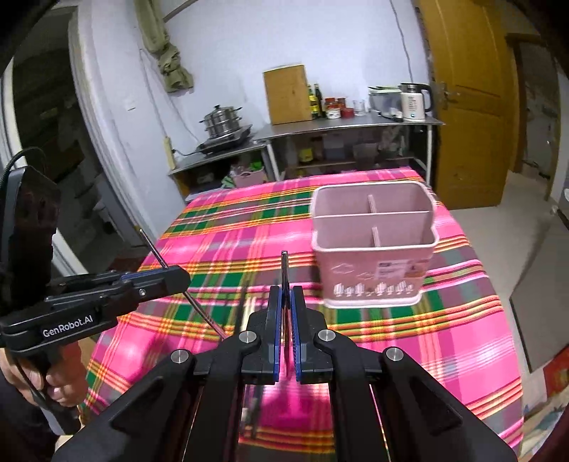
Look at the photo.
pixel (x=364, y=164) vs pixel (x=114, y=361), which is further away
pixel (x=364, y=164)
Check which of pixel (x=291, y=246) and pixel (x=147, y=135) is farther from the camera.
pixel (x=147, y=135)
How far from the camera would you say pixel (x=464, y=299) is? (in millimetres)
231
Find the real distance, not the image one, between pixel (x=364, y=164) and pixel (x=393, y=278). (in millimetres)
1343
